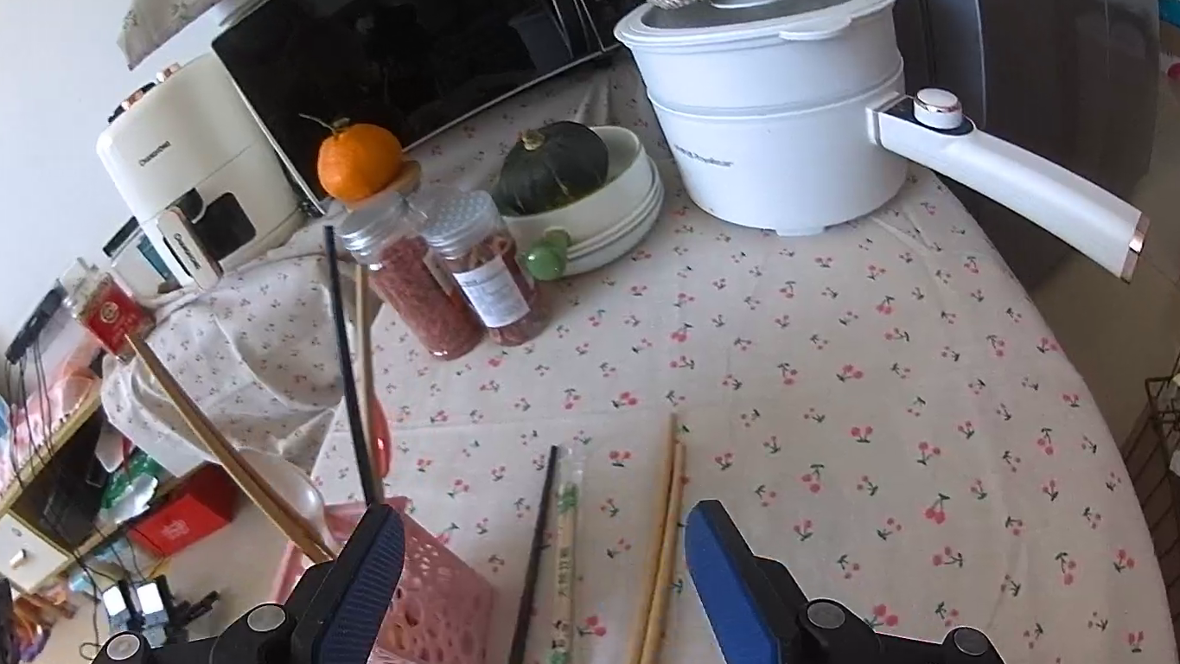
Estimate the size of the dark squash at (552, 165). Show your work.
Real size ≈ 10.3 cm
Edge pixels: (494, 185), (606, 147)
Size in pixels = √((606 - 494)² + (185 - 147)²) = 118 px
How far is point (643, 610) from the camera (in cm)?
25.4
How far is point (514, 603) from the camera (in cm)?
28.9
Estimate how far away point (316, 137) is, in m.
0.501
